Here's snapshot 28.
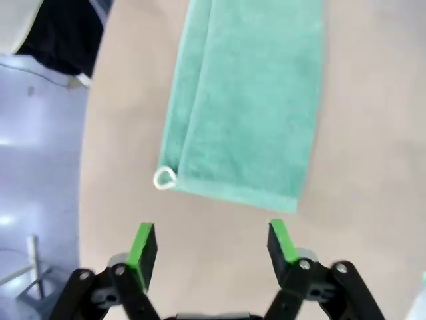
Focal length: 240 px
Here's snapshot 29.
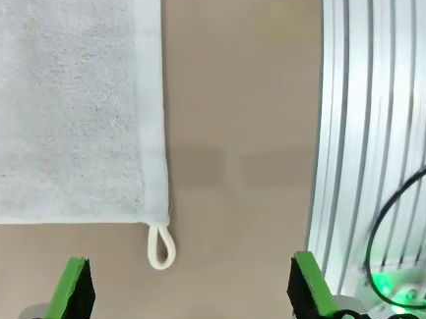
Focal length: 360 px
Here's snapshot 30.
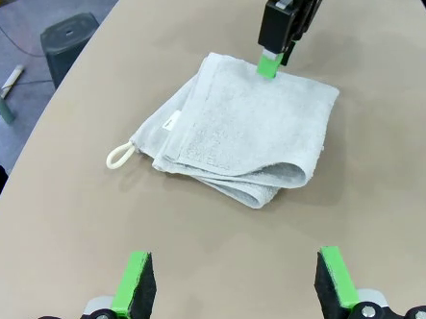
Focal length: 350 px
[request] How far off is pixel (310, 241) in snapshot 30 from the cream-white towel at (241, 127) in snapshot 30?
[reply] About 151 mm apart.
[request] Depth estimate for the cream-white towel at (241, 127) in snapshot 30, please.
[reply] The camera is 393 mm from the cream-white towel at (241, 127) in snapshot 30.
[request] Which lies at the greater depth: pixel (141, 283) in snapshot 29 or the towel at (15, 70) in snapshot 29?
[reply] pixel (141, 283) in snapshot 29
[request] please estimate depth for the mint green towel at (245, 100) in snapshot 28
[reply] 298 mm.
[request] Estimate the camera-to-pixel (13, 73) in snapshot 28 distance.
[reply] Maybe 1410 mm.
